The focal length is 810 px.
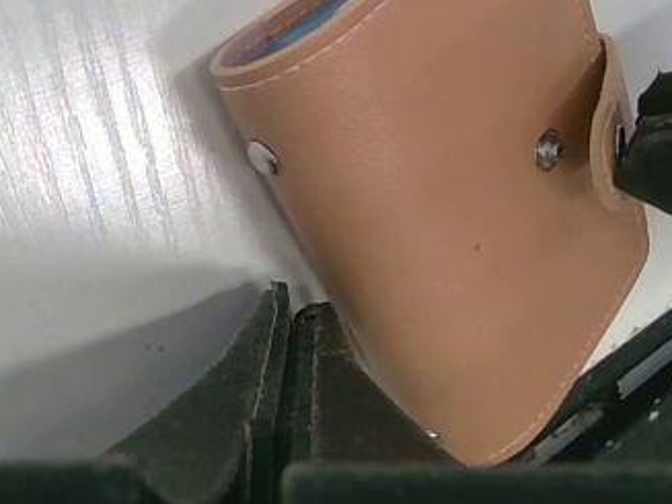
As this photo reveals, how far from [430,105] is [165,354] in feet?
0.20

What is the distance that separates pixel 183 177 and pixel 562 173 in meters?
0.08

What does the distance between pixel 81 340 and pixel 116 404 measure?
0.046 ft

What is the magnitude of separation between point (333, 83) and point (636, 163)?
61mm

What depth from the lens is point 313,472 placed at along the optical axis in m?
0.03

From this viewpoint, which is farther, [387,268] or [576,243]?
[576,243]

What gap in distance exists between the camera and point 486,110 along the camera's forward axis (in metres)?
0.14

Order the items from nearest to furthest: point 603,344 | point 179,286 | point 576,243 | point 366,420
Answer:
point 366,420 < point 179,286 < point 576,243 < point 603,344

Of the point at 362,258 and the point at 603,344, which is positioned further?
the point at 603,344

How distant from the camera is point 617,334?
227 millimetres

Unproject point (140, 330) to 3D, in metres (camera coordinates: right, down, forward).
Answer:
(-0.033, 0.013, 0.136)

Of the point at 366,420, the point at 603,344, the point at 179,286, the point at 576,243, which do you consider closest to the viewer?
the point at 366,420

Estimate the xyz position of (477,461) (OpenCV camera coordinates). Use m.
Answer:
(0.030, 0.044, 0.170)

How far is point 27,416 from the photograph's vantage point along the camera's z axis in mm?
128

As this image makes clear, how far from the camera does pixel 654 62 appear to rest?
20.5 cm

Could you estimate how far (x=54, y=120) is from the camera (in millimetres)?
119

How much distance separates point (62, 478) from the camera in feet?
0.11

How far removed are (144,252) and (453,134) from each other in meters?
0.06

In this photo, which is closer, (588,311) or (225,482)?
(225,482)

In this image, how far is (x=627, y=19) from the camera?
194 mm

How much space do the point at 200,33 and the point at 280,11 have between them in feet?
0.05

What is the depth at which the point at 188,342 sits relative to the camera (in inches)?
5.61

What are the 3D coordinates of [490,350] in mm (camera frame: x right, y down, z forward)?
(31, 19, 160)
